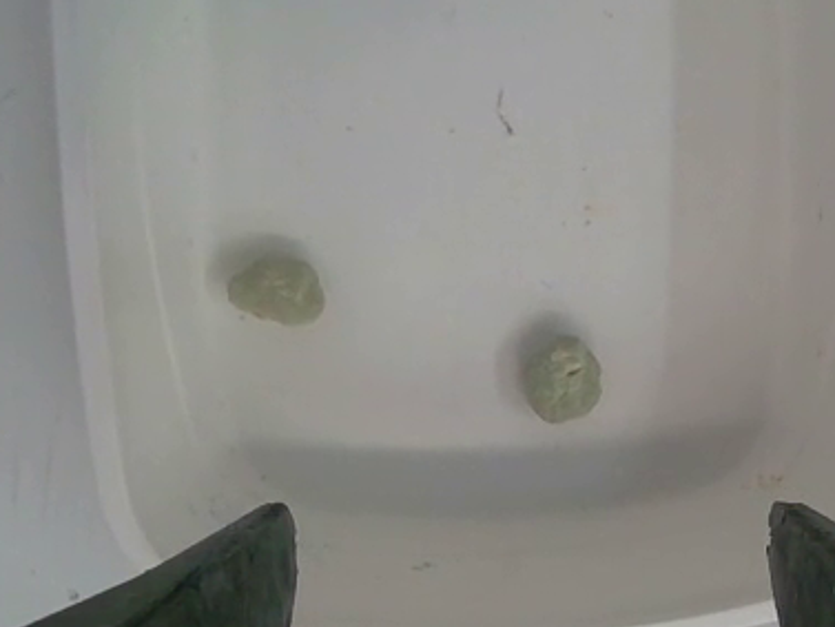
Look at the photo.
> How far are the tips of the gripper jaws from the white tub seen at 636,116?
9.7 in.
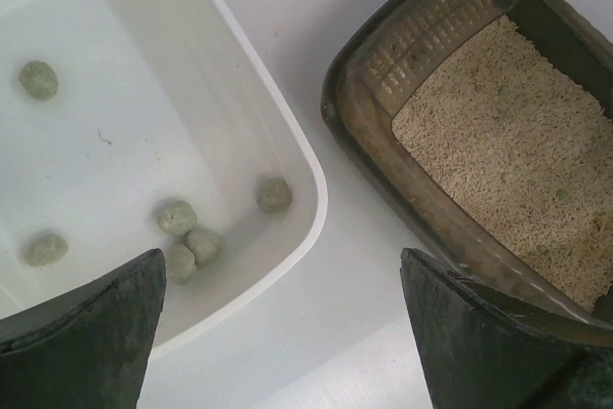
> How far are the tips of the gripper jaws from the litter box seen at 167,110?
11.0 in.
